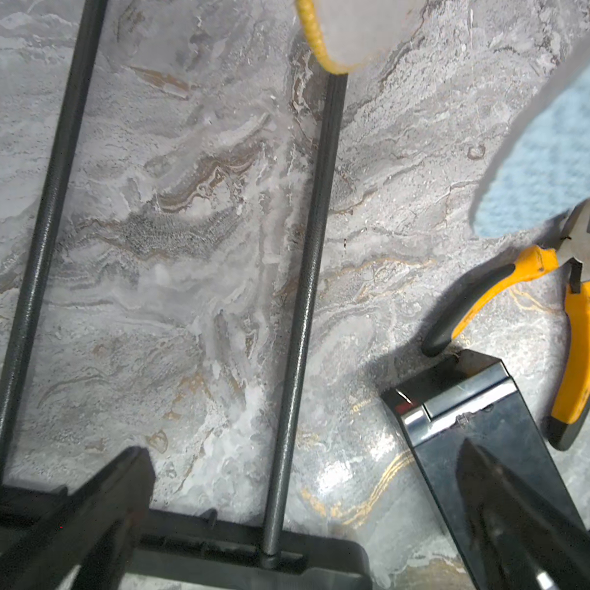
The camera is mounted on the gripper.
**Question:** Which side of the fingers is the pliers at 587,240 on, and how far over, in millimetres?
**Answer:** right 190

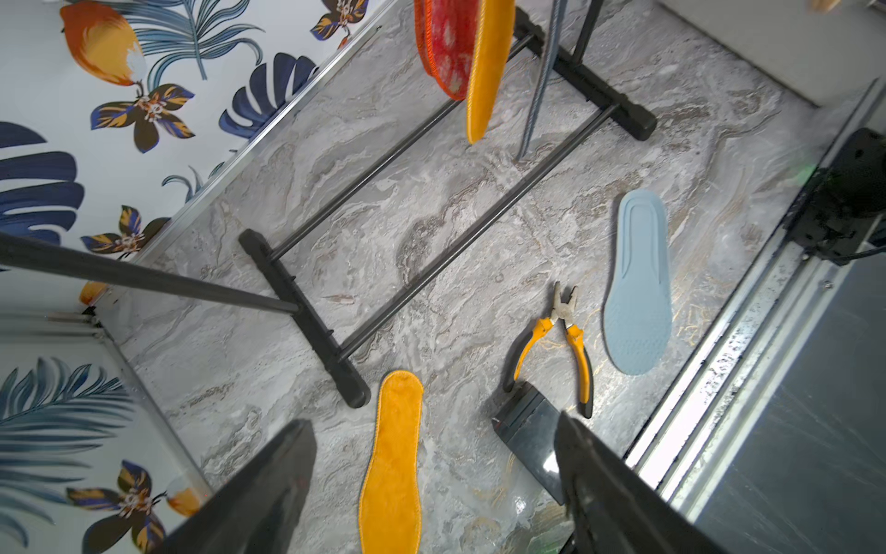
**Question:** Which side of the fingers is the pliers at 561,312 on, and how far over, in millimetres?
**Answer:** right 169

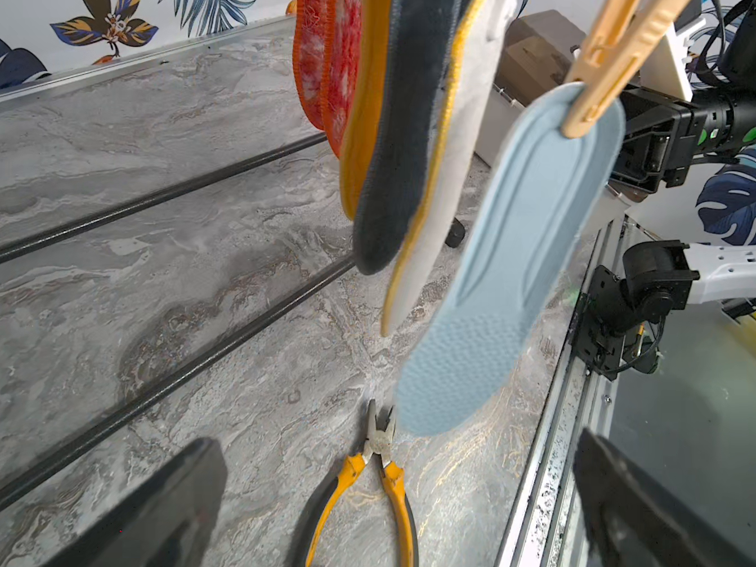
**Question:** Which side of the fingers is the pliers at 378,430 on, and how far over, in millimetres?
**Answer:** left 25

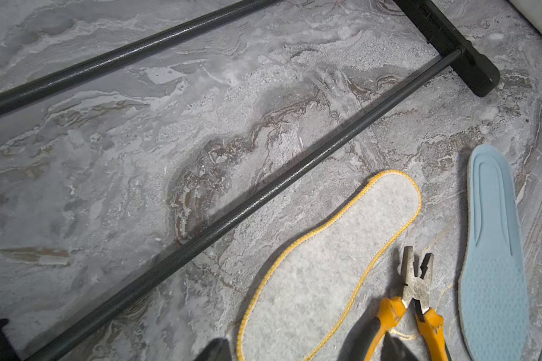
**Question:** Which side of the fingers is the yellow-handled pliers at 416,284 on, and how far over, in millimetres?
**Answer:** right 105

